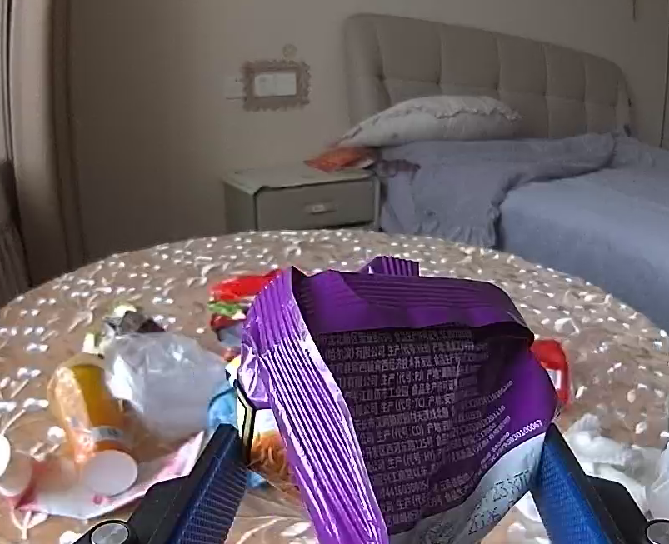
Which is more close to camera, point 333,7 or point 658,105?
point 333,7
Distance of point 273,77 from the lens?
approx. 5.9 ft
From where this photo was taken, how far away is point 438,23?
approx. 6.4 ft
Who is nearer to the camera, point 519,366 or point 55,329?
point 519,366
